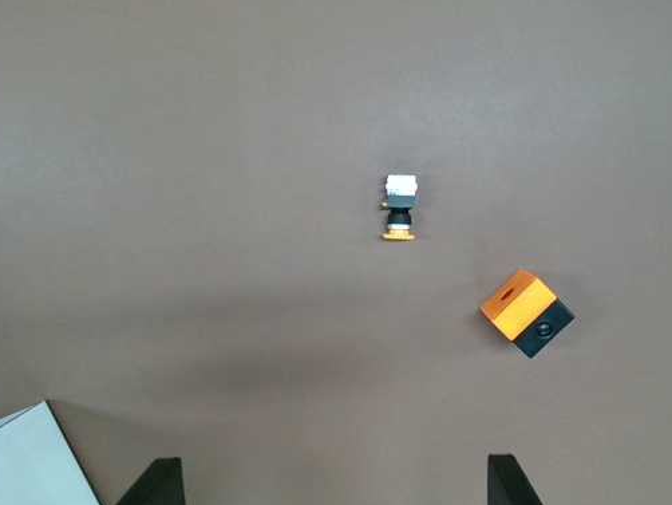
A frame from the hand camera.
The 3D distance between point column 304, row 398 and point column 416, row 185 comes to 12.2 in.
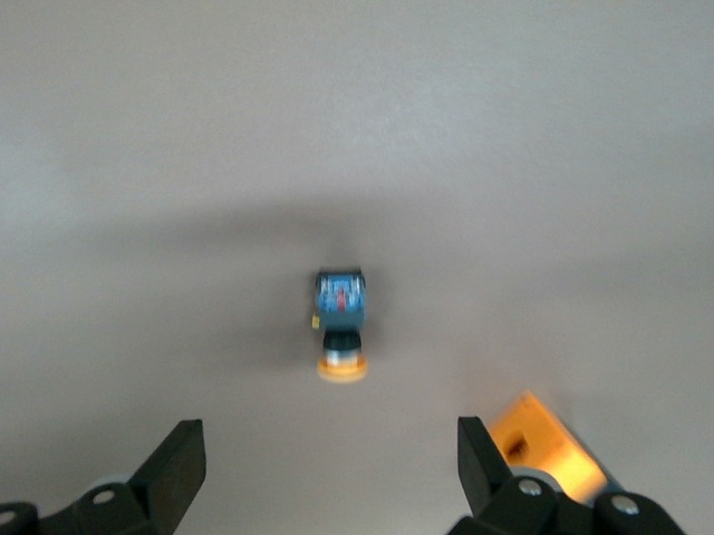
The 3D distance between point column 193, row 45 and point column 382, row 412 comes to 12.1 in.
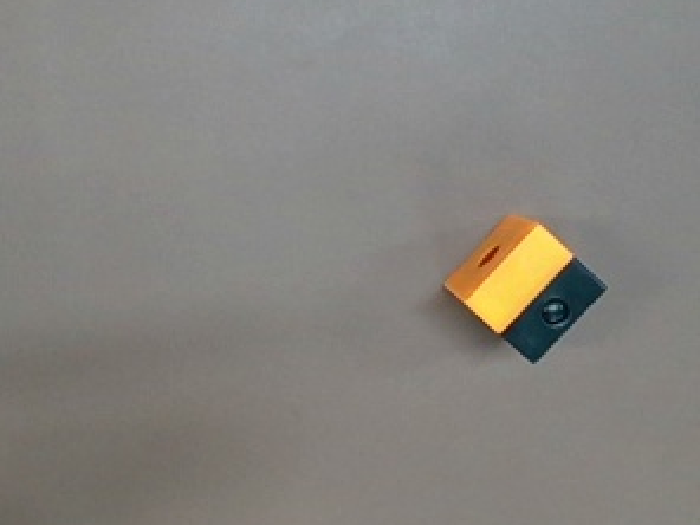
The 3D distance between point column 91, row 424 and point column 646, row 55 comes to 19.2 in.
